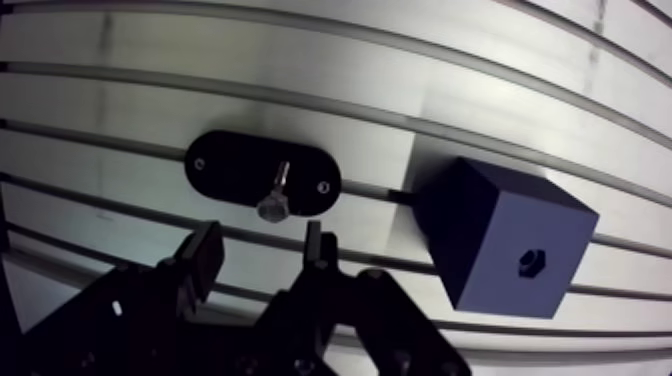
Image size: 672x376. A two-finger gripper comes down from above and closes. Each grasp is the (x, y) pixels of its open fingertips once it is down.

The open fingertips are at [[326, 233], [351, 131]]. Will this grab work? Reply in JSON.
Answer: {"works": false, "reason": "slips"}

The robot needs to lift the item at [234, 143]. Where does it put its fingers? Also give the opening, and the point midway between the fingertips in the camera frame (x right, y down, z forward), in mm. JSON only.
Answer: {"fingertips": [[280, 239], [303, 139]], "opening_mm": 66, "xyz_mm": [-25, -4, 230]}

